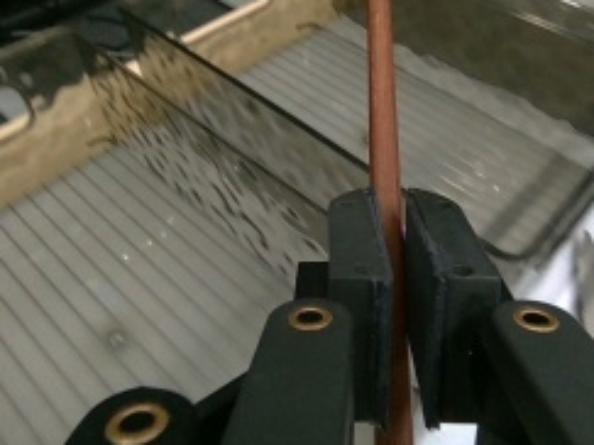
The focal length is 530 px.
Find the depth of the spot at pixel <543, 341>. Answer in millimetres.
65 millimetres
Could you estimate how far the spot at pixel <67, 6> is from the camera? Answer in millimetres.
1687 millimetres
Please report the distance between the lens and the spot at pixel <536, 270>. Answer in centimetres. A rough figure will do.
24 centimetres
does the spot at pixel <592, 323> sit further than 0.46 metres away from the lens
no
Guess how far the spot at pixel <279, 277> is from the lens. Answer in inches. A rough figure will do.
11 inches
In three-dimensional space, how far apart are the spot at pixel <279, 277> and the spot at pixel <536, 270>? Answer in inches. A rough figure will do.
5 inches
